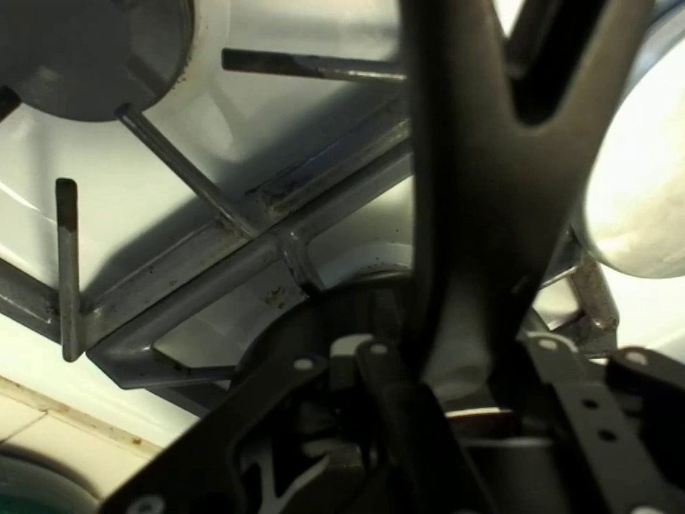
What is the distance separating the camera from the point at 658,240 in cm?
27.3

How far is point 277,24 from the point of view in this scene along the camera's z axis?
0.213 meters

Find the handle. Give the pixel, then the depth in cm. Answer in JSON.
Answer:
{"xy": [488, 178], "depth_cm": 8.9}

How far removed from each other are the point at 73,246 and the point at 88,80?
6.9 centimetres

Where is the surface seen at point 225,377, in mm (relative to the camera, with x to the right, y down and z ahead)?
(-66, 67, 293)

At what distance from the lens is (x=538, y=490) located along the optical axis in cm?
8.5

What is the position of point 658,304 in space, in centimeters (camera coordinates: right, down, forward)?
(22.1, 3.3, 36.6)

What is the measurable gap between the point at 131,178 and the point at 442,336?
0.601 ft

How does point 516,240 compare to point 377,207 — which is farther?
point 377,207

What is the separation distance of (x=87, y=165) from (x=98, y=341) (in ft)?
0.319

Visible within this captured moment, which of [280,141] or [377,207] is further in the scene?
[377,207]

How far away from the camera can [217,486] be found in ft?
0.282

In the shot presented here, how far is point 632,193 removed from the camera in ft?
0.830

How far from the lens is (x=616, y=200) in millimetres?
254

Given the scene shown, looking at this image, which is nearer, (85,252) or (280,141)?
(280,141)

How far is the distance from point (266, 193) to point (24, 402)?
0.640ft

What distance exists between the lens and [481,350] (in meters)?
0.127

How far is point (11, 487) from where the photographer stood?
30.1cm
